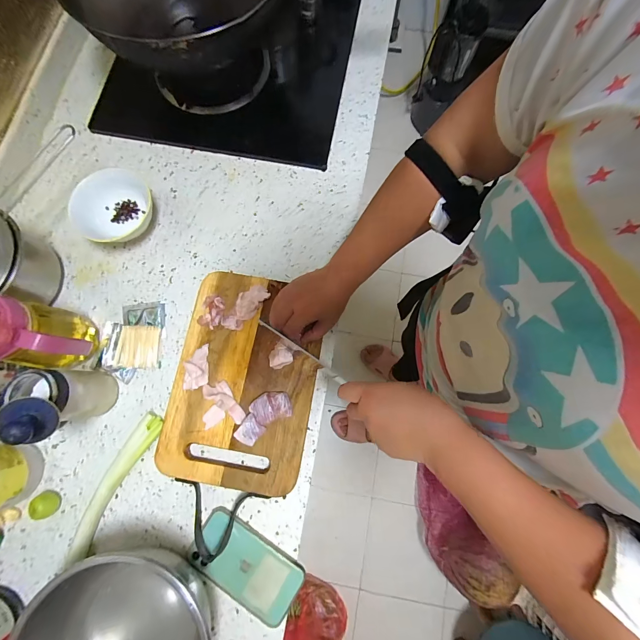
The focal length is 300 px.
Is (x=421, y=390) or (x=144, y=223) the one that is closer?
(x=421, y=390)

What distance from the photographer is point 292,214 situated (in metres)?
0.524

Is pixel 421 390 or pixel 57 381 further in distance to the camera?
pixel 57 381

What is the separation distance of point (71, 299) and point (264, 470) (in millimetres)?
410

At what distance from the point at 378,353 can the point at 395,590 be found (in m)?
0.838

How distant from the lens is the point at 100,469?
43.4cm

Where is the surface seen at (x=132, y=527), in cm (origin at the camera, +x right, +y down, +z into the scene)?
(-26.1, 28.9, 42.2)

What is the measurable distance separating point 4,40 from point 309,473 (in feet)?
2.755

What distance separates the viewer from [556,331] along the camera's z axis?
0.189 meters

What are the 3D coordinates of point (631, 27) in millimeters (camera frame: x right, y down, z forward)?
(161, -151, 156)

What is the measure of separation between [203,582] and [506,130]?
1.994 ft

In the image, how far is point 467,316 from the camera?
0.299 m

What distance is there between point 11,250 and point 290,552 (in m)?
0.571

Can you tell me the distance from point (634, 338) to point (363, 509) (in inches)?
51.98

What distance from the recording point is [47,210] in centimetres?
52.5

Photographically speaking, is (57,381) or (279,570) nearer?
(57,381)

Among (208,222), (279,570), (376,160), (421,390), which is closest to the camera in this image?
(421,390)

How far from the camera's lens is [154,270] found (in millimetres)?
502

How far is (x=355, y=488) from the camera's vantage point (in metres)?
1.265

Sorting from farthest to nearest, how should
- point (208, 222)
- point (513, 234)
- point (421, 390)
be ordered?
point (208, 222) → point (421, 390) → point (513, 234)

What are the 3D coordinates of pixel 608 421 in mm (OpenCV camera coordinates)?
(156, 55, 165)

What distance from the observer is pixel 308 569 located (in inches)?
42.03

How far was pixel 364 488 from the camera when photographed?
1267 millimetres
